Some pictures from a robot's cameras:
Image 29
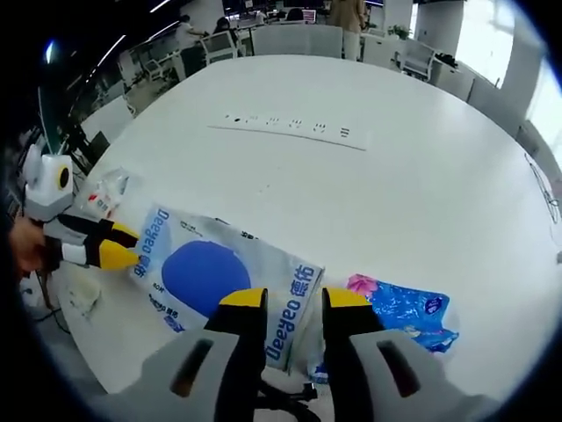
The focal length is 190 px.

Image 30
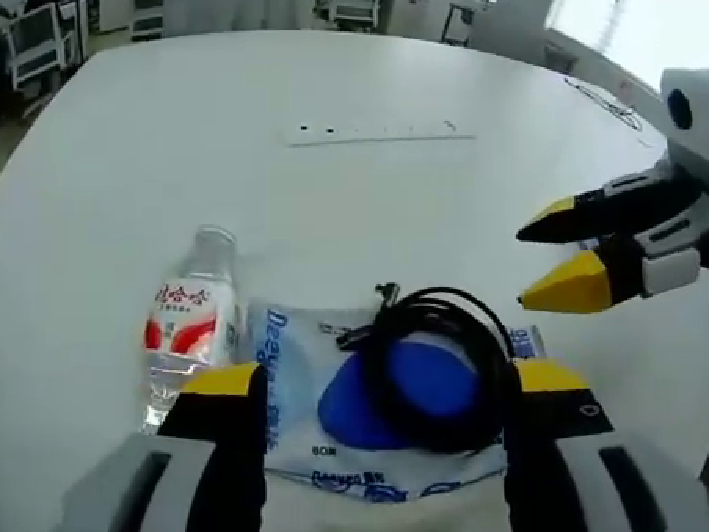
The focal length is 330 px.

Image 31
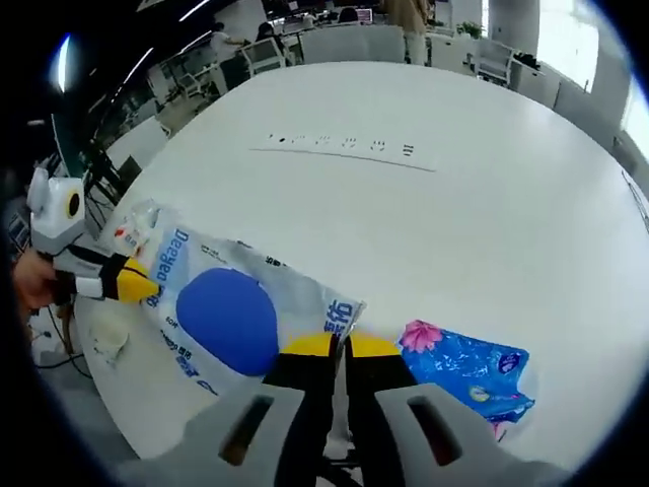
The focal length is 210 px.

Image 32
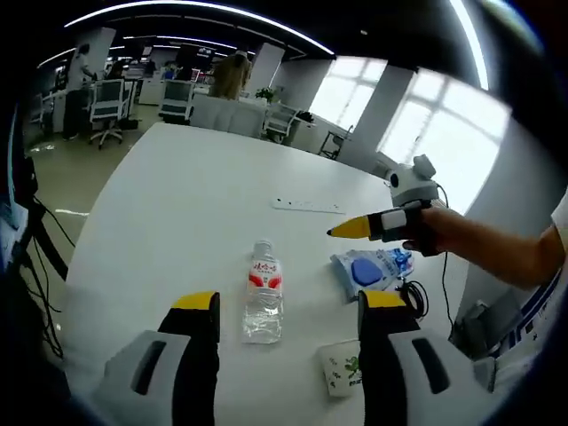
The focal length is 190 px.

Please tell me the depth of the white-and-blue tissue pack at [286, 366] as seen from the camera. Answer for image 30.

19.6 cm

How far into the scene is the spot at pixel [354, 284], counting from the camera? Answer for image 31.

17.9 cm

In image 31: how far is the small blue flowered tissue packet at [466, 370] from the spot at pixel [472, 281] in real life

8.0 cm

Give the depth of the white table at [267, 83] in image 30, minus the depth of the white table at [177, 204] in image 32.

11.3 cm

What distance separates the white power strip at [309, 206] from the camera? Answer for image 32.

57.3 cm

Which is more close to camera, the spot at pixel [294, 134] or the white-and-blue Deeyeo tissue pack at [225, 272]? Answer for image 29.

The white-and-blue Deeyeo tissue pack at [225, 272]

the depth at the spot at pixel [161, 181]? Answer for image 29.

24.6 cm

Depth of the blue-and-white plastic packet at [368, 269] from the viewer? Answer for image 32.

41.6 cm

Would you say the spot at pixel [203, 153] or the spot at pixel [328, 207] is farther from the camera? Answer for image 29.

The spot at pixel [203, 153]

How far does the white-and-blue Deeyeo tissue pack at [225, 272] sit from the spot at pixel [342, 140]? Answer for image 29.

24.2 cm

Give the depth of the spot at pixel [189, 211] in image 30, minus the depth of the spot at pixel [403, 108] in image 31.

-5.7 cm

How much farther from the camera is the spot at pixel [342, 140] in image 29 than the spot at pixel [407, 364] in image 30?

5.5 cm

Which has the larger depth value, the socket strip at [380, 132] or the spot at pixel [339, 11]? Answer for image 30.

The spot at pixel [339, 11]

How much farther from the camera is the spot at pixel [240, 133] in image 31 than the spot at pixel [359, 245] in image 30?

8.3 cm

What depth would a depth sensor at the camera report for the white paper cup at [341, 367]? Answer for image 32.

16.7 cm

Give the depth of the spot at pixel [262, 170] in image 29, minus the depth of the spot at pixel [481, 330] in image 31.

10.2 cm

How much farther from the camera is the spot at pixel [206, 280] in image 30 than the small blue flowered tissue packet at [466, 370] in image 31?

5.7 cm

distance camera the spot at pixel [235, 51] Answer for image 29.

184.4 cm

